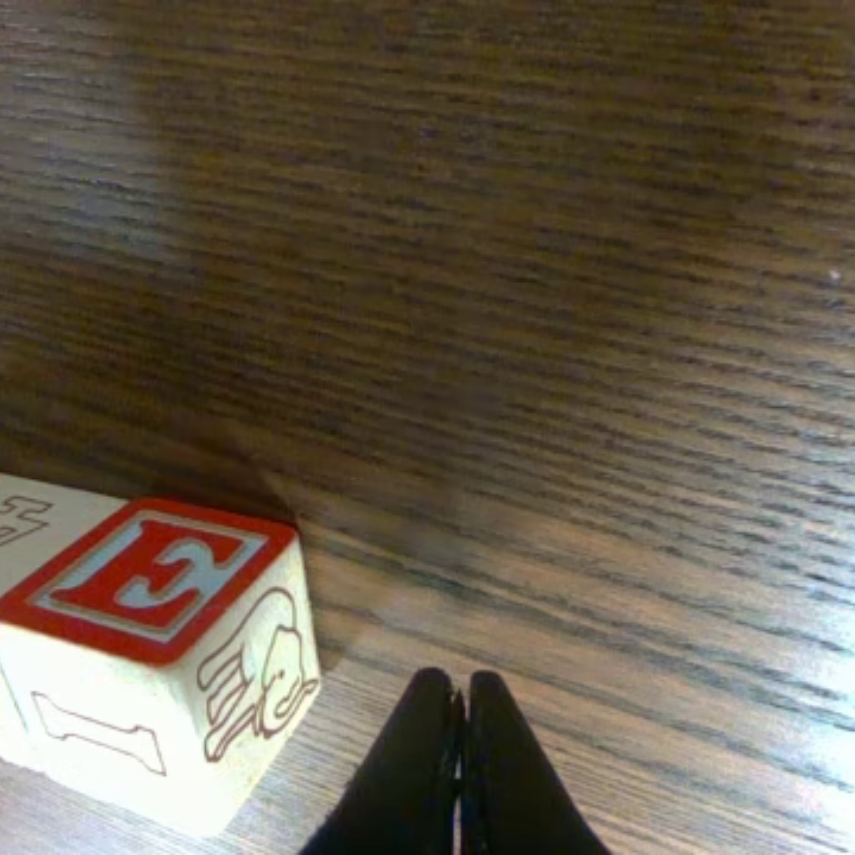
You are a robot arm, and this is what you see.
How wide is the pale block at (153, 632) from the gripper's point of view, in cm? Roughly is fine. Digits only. 5
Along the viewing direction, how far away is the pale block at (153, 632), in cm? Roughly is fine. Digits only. 9
